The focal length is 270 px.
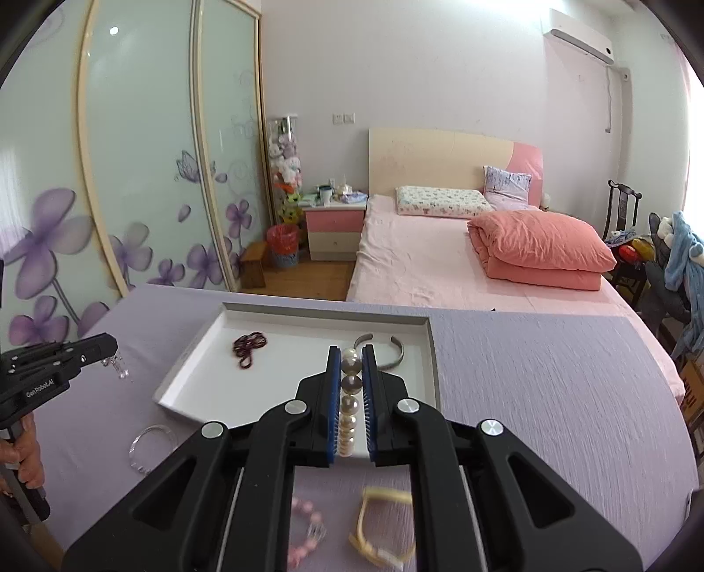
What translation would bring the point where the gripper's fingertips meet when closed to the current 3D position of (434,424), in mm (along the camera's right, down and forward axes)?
(21, 0, -67)

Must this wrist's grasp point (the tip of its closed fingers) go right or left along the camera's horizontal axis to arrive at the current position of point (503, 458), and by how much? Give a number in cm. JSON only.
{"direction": "right", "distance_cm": 3.5}

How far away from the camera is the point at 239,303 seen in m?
0.403

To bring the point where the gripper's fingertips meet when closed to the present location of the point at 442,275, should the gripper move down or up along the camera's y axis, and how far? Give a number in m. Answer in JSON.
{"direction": "up", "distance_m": 0.080}

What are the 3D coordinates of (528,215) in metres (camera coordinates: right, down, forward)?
(0.850, -0.338, 1.069)

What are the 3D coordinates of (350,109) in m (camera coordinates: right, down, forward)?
(-0.007, -1.379, 1.800)

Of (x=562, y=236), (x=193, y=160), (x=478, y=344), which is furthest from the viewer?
(x=193, y=160)

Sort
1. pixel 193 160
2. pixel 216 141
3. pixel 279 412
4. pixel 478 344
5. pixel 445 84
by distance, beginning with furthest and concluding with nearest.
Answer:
pixel 445 84 > pixel 216 141 > pixel 193 160 > pixel 478 344 > pixel 279 412

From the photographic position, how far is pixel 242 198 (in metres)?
1.796

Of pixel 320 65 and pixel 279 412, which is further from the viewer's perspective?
pixel 320 65

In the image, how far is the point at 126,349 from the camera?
0.348m

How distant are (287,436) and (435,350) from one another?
27.9 cm

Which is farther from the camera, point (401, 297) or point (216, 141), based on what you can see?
point (216, 141)

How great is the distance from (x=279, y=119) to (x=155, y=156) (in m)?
1.139

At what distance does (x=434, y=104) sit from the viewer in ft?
5.524

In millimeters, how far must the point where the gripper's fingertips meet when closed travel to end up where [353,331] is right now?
259

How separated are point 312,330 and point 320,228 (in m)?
1.696

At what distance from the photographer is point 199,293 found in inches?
19.41

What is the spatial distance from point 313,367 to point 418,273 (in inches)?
33.84

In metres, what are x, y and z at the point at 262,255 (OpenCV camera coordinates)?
(-0.619, -0.208, 1.808)

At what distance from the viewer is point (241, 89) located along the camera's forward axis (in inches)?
58.98

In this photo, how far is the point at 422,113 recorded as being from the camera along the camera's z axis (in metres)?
1.741

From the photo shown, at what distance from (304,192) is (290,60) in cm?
119.8

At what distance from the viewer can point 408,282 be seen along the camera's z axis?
1.064 m

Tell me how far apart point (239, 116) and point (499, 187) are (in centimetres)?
201.1

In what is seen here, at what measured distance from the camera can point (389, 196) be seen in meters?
2.020

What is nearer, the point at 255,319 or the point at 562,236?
the point at 255,319
